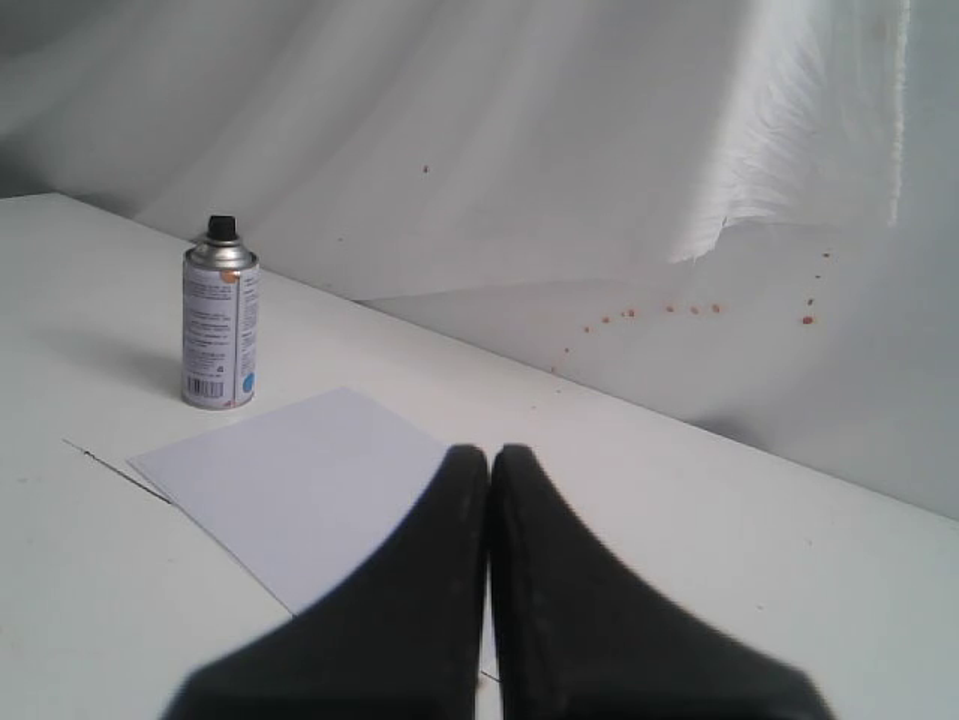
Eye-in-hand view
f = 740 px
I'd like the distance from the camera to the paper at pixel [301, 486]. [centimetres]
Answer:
55.2
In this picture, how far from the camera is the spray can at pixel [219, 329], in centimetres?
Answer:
59.9
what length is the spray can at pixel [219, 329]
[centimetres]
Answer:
16.6
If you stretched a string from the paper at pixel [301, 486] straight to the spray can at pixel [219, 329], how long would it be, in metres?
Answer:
0.149
